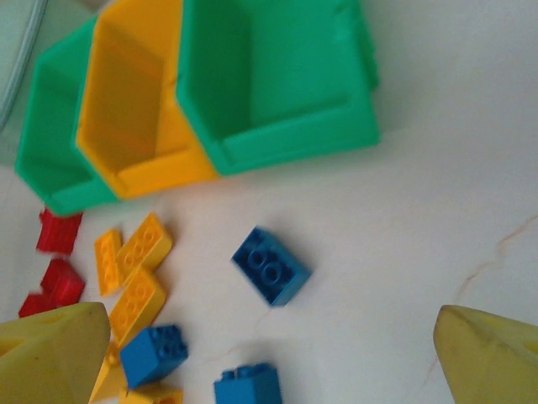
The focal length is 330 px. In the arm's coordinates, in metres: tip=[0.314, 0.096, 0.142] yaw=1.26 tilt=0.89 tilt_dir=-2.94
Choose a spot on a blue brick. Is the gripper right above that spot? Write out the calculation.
Blue brick: at (277, 273)
Going straight down, the gripper lands at: (381, 308)
Gap right in the image ≈ -0.063 m
Gap up in the image ≈ 0.022 m
Image right, in the arm's axes = (cos(yaw), sin(yaw)) = (cos(1.26), sin(1.26)) = (0.306, 0.952)
Image up, in the arm's axes = (-sin(yaw), cos(yaw)) = (-0.952, 0.306)
Move = gap right · image right + gap up · image up = -0.063 · (0.306, 0.952) + 0.022 · (-0.952, 0.306) = (-0.040, -0.053) m
Goal = tip + move = (0.314, 0.096) + (-0.040, -0.053) = (0.274, 0.043) m
Distance to move = √((-0.040)² + (-0.053)²) = 0.066 m
Lined up (within 0.02 m)? 0.066 ≥ 0.02, so no
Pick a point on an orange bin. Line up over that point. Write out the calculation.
Orange bin: at (137, 138)
Going straight down, the gripper lands at: (381, 308)
Gap right in the image ≈ -0.215 m
Gap up in the image ≈ 0.157 m
Image right, in the arm's axes = (cos(yaw), sin(yaw)) = (cos(1.26), sin(1.26)) = (0.306, 0.952)
Image up, in the arm's axes = (-sin(yaw), cos(yaw)) = (-0.952, 0.306)
Move = gap right · image right + gap up · image up = -0.215 · (0.306, 0.952) + 0.157 · (-0.952, 0.306) = (-0.215, -0.157) m
Goal = tip + move = (0.314, 0.096) + (-0.215, -0.157) = (0.099, -0.061) m
Distance to move = √((-0.215)² + (-0.157)²) = 0.266 m
Lined up already (within 0.02 m)? 0.266 ≥ 0.02, so no
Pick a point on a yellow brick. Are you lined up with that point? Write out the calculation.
Yellow brick: at (140, 302)
Going straight down, the gripper lands at: (381, 308)
Gap right in the image ≈ -0.202 m
Gap up in the image ≈ 0.000 m
Image right, in the arm's axes = (cos(yaw), sin(yaw)) = (cos(1.26), sin(1.26)) = (0.306, 0.952)
Image up, in the arm's axes = (-sin(yaw), cos(yaw)) = (-0.952, 0.306)
Move = gap right · image right + gap up · image up = -0.202 · (0.306, 0.952) + 0.000 · (-0.952, 0.306) = (-0.062, -0.192) m
Goal = tip + move = (0.314, 0.096) + (-0.062, -0.192) = (0.252, -0.096) m
Distance to move = √((-0.062)² + (-0.192)²) = 0.202 m
Lined up (within 0.02 m)? 0.202 ≥ 0.02, so no
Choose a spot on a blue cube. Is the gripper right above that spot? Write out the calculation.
Blue cube: at (247, 385)
Going straight down, the gripper lands at: (381, 308)
Gap right in the image ≈ -0.078 m
Gap up in the image ≈ -0.046 m
Image right, in the arm's axes = (cos(yaw), sin(yaw)) = (cos(1.26), sin(1.26)) = (0.306, 0.952)
Image up, in the arm's axes = (-sin(yaw), cos(yaw)) = (-0.952, 0.306)
Move = gap right · image right + gap up · image up = -0.078 · (0.306, 0.952) + (-0.046) · (-0.952, 0.306) = (0.020, -0.088) m
Goal = tip + move = (0.314, 0.096) + (0.020, -0.088) = (0.334, 0.008) m
Distance to move = √(0.020² + (-0.088)²) = 0.090 m
Lined up (within 0.02 m)? 0.090 ≥ 0.02, so no
